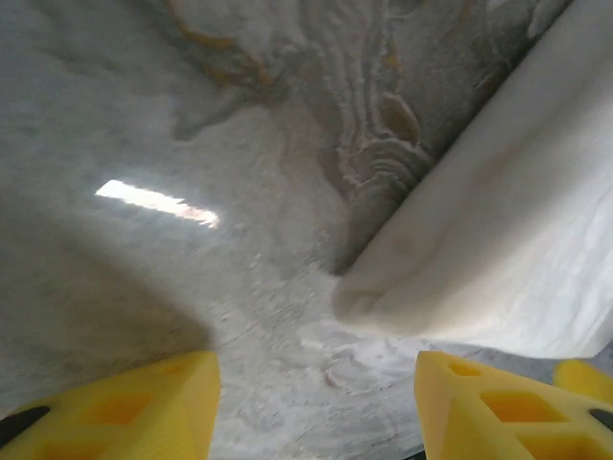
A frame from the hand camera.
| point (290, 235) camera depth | 80 mm. |
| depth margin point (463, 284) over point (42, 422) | 21 mm. |
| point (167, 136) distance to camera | 53 mm. |
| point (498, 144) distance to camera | 77 mm. |
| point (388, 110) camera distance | 70 mm. |
